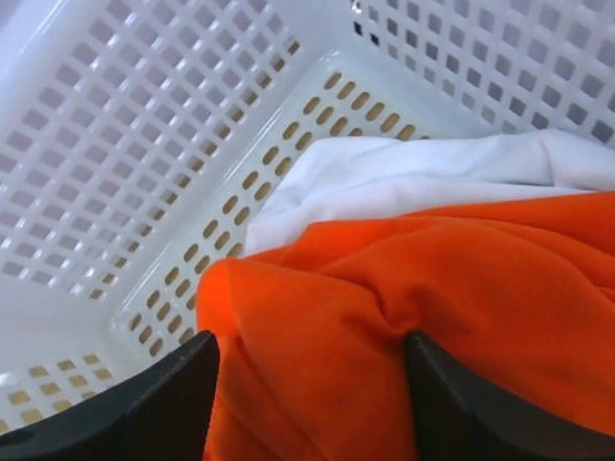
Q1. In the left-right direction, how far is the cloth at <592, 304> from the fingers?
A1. Right 0.073 m.

